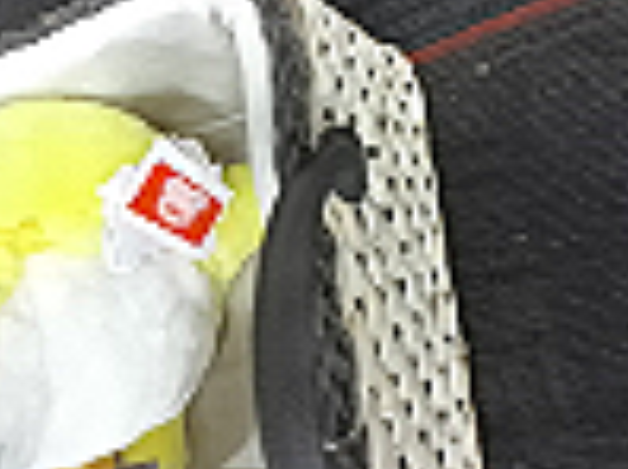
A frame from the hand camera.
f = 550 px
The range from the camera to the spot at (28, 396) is 223 millimeters.
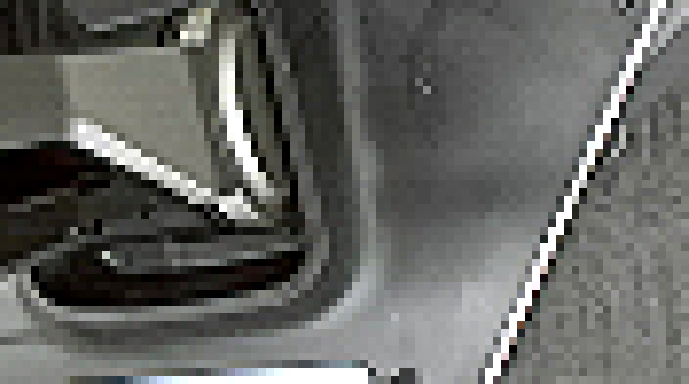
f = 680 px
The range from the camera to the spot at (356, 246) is 410 millimeters.
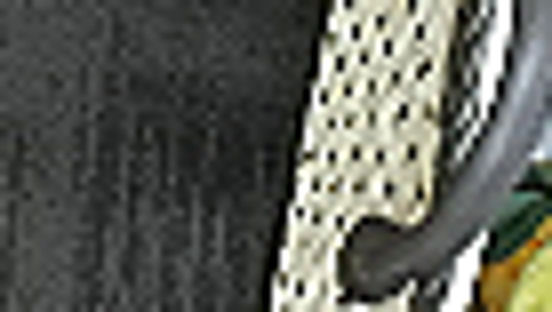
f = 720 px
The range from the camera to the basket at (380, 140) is 272 millimeters.
